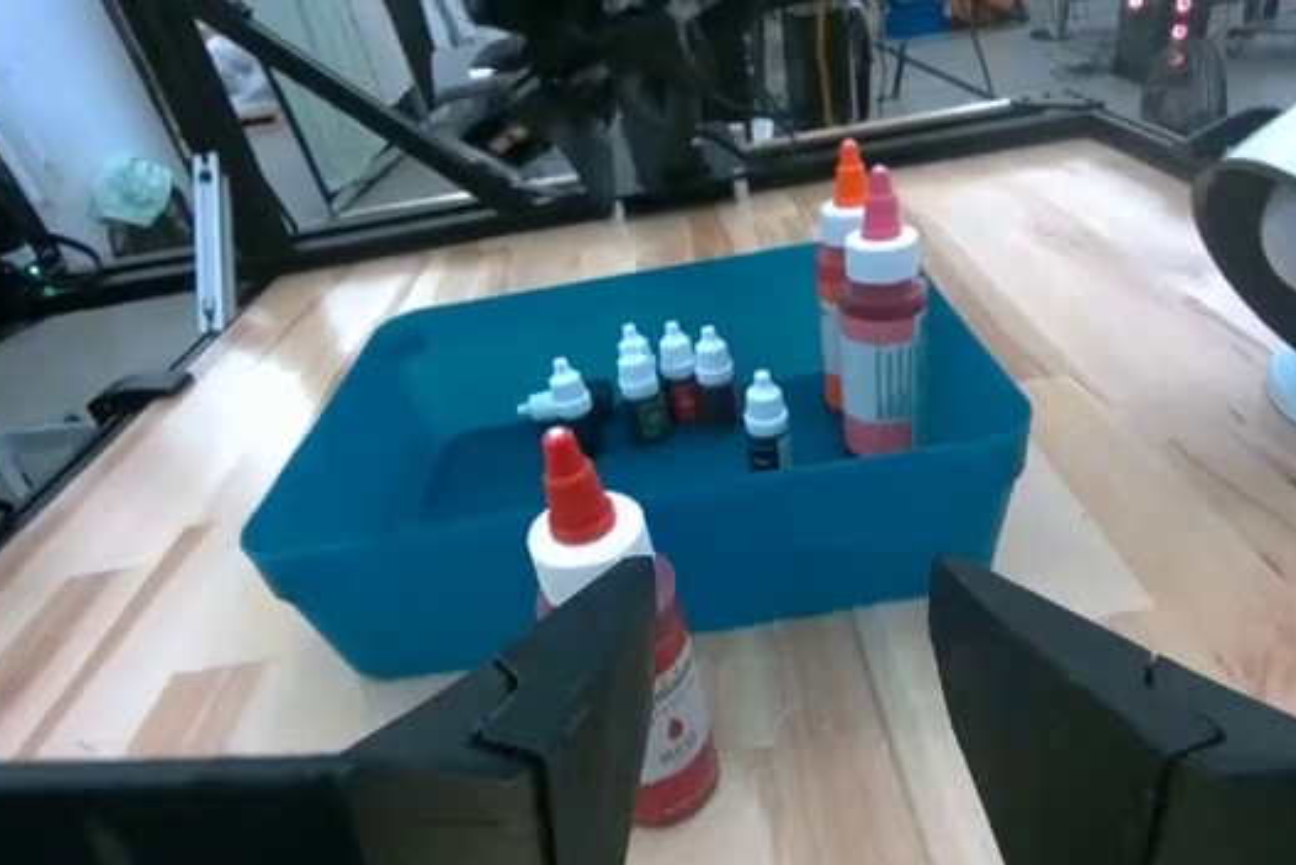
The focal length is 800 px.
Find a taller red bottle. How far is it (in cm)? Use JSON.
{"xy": [888, 287], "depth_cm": 29.8}
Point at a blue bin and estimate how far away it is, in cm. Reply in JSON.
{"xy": [405, 501], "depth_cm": 36.4}
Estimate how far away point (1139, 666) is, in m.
0.072
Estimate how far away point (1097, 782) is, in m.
0.068
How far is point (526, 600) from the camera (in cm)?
26.1
